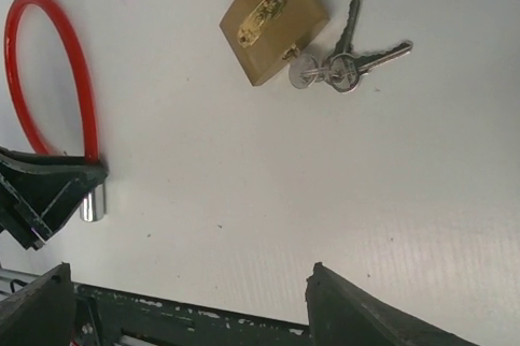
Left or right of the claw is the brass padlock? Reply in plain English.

Should be right.

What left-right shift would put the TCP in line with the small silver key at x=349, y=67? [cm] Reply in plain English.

For the small silver key at x=349, y=67: 8.0 cm right.

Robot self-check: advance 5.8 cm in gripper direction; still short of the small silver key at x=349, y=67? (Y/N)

Y

